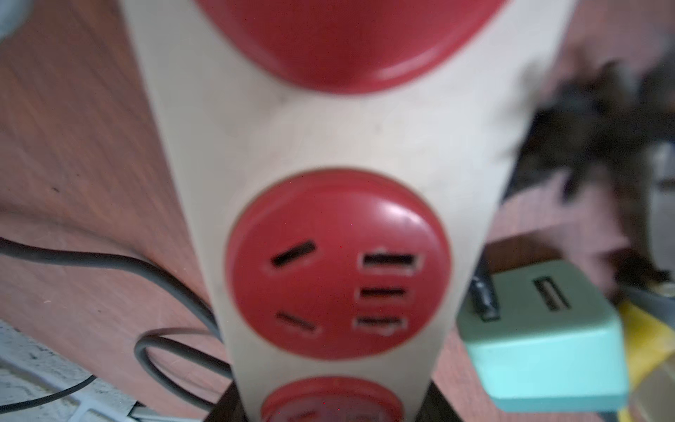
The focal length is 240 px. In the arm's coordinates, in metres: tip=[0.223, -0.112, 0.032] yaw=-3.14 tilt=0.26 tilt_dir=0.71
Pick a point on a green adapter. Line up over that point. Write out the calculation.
Green adapter: at (540, 336)
Where the gripper would land: (342, 297)
Error right in the picture ≈ 0.061 m
Error up in the picture ≈ 0.031 m, after correcting for the viewing angle (in raw pixels, the point is below the landing spot)
Picture right, in the arm's axes = (cos(yaw), sin(yaw)) = (cos(-3.14), sin(-3.14)) = (-1.000, -0.002)
Picture up, in the arm's axes = (-sin(yaw), cos(yaw)) = (0.002, -1.000)
Move = error right × picture right + error up × picture up = 0.061 × (-1.000, -0.002) + 0.031 × (0.002, -1.000) = (-0.061, -0.031) m
New position = tip + move = (0.223, -0.112) + (-0.061, -0.031) = (0.162, -0.143) m
Distance to move = √((-0.061)² + (-0.031)²) = 0.068 m
Lined up before moving (within 0.02 m)? 0.068 ≥ 0.02, so no
